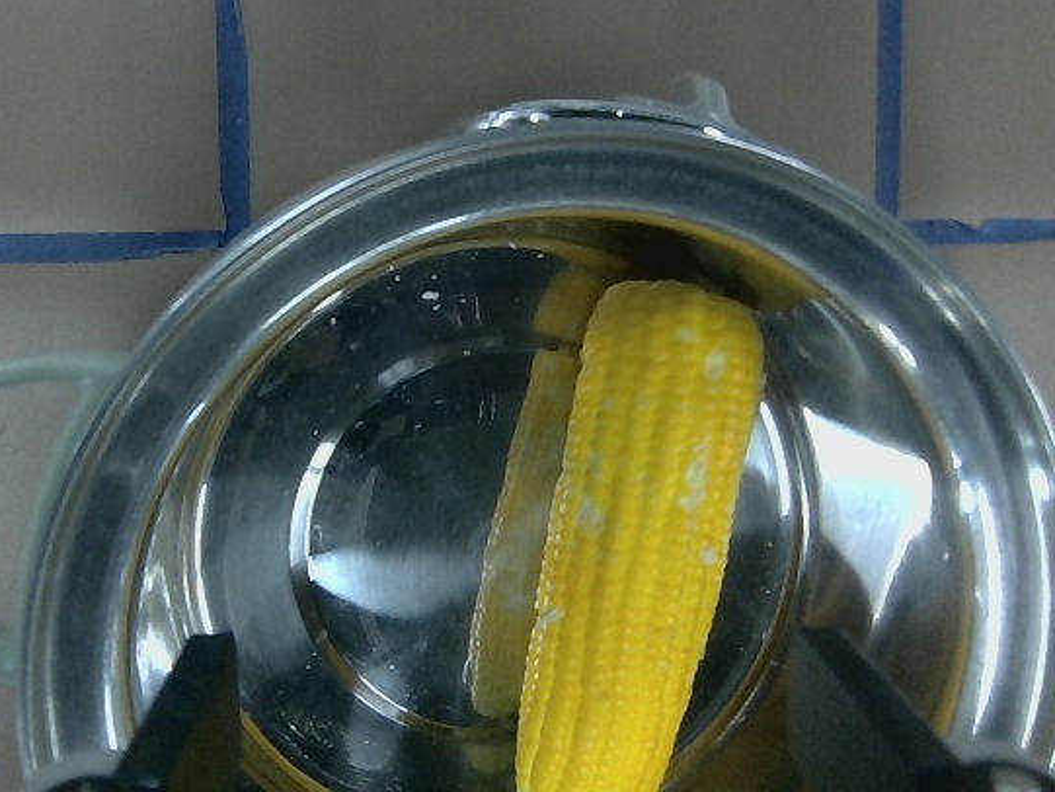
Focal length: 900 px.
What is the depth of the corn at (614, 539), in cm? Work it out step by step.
True size ≈ 5.0 cm
Edges: (548, 526), (724, 561)
Size in pixels = sqrt((724 - 548)^2 + (561 - 526)^2) = 179 px
Distance = focal length * true size / size in pixels = 900 * 5.0 / 179 = 25.1 cm
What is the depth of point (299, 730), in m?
0.26
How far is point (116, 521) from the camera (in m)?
0.20
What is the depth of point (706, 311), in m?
0.25
